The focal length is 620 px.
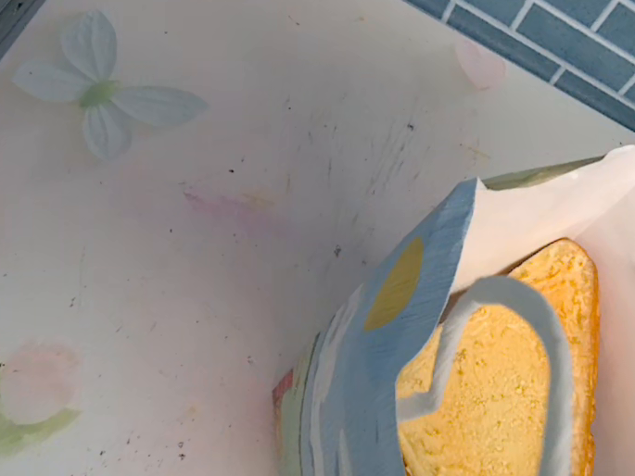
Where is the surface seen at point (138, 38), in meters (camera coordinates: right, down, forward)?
(-0.126, -0.134, 0.515)

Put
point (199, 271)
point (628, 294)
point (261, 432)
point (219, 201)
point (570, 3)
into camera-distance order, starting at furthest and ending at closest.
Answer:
point (570, 3) → point (219, 201) → point (199, 271) → point (261, 432) → point (628, 294)

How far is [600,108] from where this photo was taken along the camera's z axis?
0.62m

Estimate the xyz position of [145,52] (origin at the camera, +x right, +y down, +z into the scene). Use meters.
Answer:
(-0.121, -0.124, 0.510)

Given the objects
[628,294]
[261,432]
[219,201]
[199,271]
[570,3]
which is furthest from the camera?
[570,3]

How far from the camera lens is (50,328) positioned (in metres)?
0.40

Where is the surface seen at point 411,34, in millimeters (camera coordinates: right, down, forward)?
(90, -170, 587)

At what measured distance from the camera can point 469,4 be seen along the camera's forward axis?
59.2cm

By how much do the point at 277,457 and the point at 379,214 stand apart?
0.626 feet

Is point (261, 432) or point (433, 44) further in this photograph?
point (433, 44)

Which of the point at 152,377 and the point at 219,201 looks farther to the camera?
the point at 219,201

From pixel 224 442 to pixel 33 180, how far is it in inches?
7.94

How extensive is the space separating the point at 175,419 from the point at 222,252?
0.11 meters

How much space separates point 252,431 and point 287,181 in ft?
0.58

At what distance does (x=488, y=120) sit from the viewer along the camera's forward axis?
565 mm

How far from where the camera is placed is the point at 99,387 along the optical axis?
390mm

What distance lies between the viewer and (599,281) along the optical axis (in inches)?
9.03

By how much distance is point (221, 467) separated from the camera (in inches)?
14.99

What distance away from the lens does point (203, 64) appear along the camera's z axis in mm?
516

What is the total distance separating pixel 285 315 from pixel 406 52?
269 mm

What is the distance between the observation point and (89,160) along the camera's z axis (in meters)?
0.46

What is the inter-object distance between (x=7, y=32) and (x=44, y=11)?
0.03 m
